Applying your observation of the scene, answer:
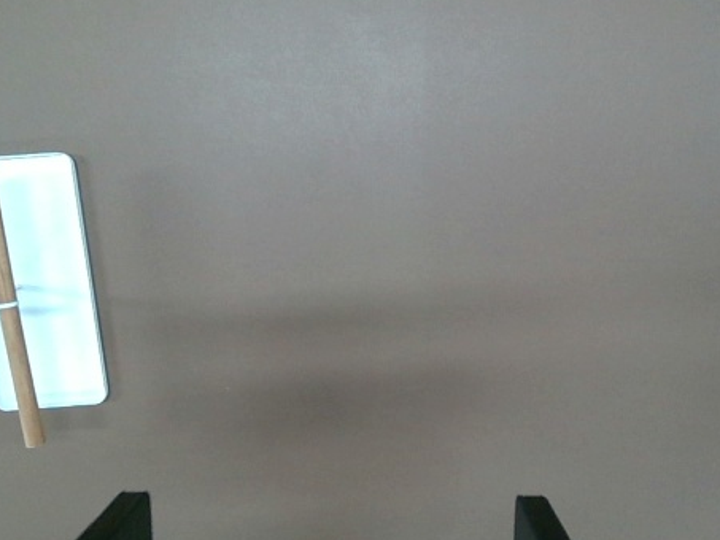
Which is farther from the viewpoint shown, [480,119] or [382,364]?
[382,364]

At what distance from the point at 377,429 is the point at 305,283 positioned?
164 mm

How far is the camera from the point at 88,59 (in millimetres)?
547

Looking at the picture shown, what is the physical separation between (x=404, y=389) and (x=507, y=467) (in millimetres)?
137

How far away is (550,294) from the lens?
0.594 metres

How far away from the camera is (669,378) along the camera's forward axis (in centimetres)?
61.2

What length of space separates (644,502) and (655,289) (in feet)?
0.752

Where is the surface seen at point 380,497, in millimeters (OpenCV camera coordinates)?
(21, 233, 626)

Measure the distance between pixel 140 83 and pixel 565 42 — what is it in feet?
1.257

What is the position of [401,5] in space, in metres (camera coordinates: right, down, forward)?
(0.037, -0.235, 0.546)

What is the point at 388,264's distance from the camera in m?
0.585

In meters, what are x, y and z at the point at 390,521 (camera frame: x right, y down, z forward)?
(0.031, 0.260, 0.631)

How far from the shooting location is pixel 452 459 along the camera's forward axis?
2.038 ft

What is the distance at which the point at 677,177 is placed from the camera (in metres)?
0.577

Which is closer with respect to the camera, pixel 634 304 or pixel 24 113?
pixel 24 113

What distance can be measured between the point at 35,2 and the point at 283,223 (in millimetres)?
285

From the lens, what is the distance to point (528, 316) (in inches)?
23.51

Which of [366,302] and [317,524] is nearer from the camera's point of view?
[366,302]

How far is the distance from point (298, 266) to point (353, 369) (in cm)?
11.5

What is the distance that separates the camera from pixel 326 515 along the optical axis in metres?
0.628

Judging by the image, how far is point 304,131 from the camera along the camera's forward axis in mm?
562
